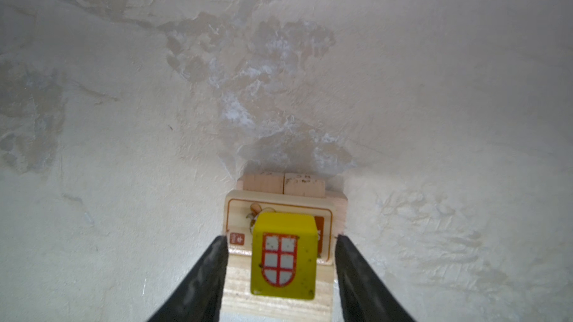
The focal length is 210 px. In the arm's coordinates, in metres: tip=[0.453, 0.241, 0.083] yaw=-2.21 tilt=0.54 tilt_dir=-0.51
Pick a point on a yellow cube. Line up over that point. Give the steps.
Yellow cube: at (284, 238)
Spot straight below the gripper: (279, 251)
Offset right in the image ≈ 0.002 m
Offset up in the image ≈ 0.005 m
Image right, in the arm's axes = (cos(yaw), sin(yaw)) = (cos(-2.21), sin(-2.21)) = (-0.597, -0.803)
Image up, in the arm's axes = (-sin(yaw), cos(yaw)) = (0.803, -0.597)
Move = offset right · image right + offset up · image up = 0.002 · (-0.597, -0.803) + 0.005 · (0.803, -0.597) = (0.003, -0.005) m
New position = tip + move = (0.453, 0.241) + (0.003, -0.005) = (0.456, 0.236) m
Distance to move = √(0.003² + (-0.005)²) = 0.006 m
Lined up to begin with (within 0.02 m)? 0.006 < 0.02, so yes
